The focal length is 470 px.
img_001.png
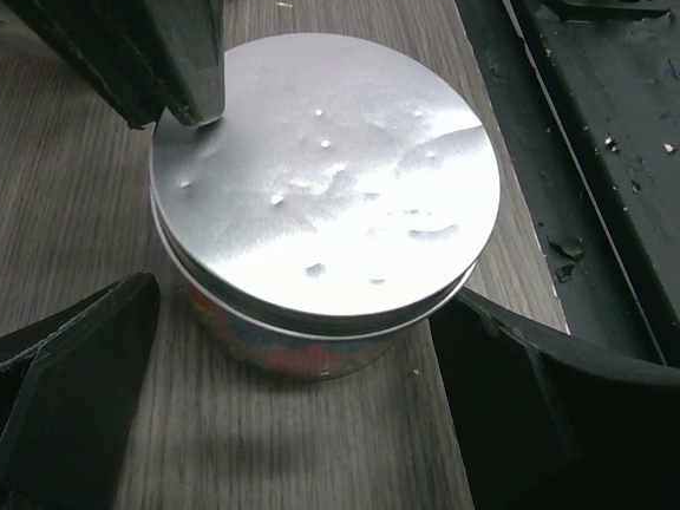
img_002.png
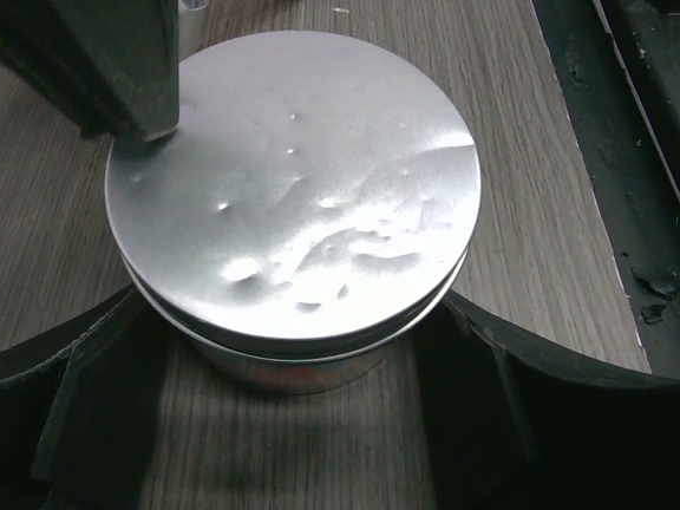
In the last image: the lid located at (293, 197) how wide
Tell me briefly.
The true width of the lid located at (293, 197) is 0.078 m.
